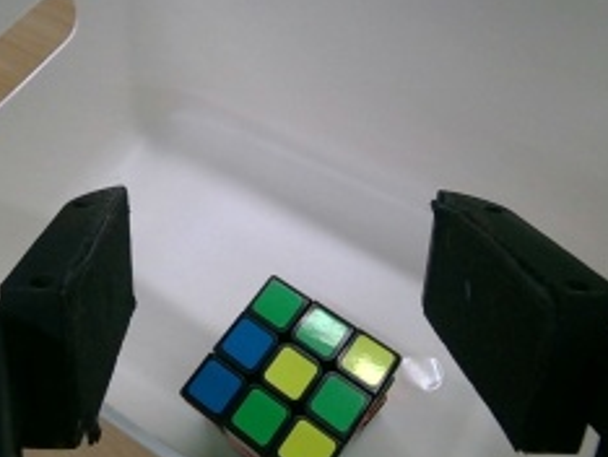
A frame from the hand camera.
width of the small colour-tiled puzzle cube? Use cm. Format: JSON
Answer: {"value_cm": 5.4}
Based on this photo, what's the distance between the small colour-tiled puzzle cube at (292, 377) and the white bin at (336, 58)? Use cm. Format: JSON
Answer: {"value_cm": 14.0}
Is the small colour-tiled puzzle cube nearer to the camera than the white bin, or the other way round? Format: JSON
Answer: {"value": "small colour-tiled puzzle cube"}
